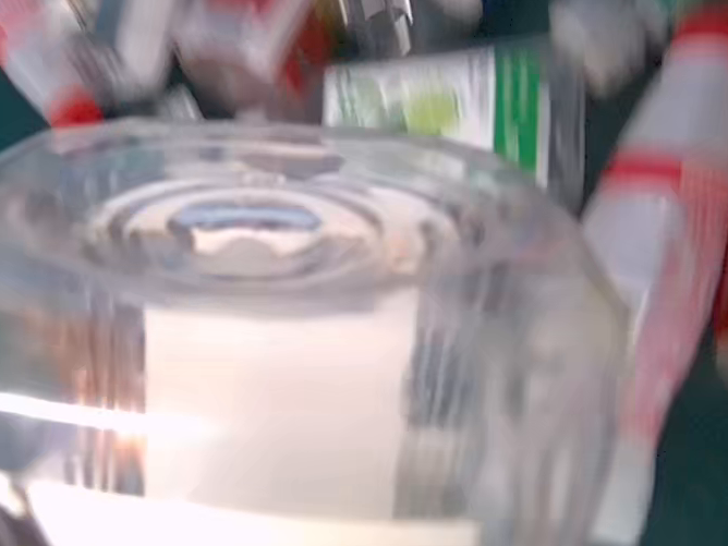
[request] Give me the depth of the point at [627, 0]. Use mm. Answer in a sentence.
[reply] It's about 343 mm away.
[request] Give an estimate of the distance between the point at [289, 58] and the point at [693, 271]. Use mm. Answer in a sentence.
[reply] It comes to 189 mm.
[request] The point at [648, 35] from the point at [719, 255], distance (mm)? Tell me briefly.
[reply] Approximately 91 mm.
